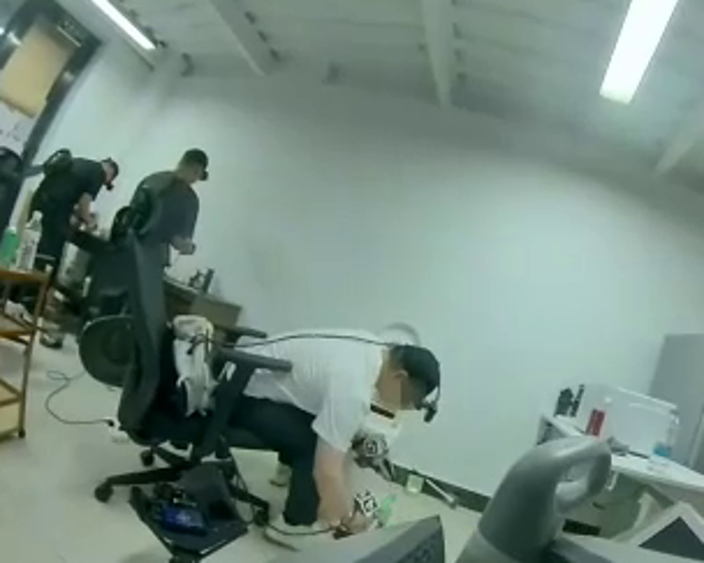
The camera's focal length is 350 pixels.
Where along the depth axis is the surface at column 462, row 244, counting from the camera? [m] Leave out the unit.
2.30
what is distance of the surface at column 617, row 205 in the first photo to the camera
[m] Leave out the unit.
1.97
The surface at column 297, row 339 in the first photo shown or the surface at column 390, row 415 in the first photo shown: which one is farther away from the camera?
surface at column 390, row 415 in the first photo shown
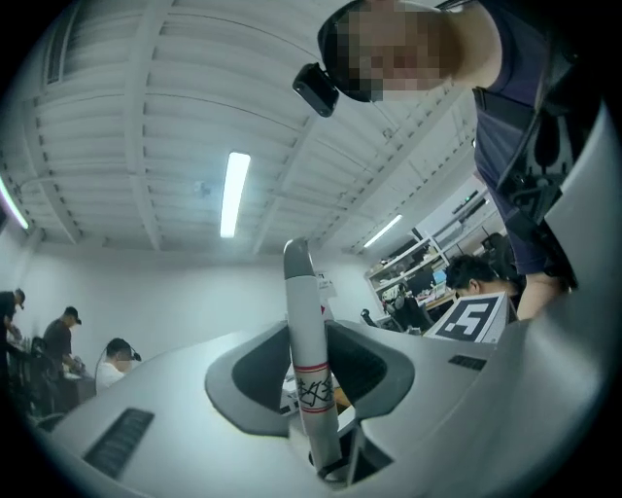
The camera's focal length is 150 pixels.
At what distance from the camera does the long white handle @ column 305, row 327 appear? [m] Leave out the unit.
0.09
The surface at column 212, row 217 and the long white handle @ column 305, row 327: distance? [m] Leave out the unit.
2.42
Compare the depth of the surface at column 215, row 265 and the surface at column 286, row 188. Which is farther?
surface at column 215, row 265
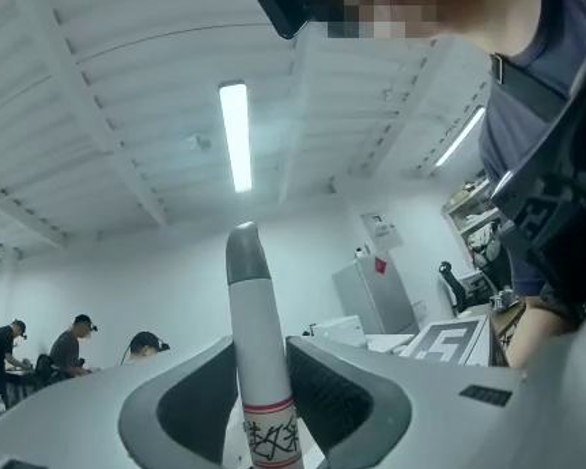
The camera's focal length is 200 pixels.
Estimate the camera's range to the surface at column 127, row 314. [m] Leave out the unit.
1.97
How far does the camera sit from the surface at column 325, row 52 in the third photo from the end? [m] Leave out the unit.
2.98
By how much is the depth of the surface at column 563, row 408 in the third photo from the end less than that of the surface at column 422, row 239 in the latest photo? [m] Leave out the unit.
1.30
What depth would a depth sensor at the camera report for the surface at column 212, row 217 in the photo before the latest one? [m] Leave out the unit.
1.99
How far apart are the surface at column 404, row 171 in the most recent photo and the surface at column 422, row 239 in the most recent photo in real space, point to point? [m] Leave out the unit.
1.48
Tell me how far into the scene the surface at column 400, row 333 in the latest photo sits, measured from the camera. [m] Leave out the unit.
1.94
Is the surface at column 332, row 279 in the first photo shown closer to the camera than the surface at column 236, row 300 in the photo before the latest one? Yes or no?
no
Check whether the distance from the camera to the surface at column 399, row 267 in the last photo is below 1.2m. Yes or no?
no
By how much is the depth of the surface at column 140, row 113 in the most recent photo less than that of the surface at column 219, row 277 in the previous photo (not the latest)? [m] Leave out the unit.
0.87
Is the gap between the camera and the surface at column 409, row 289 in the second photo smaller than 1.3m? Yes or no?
no
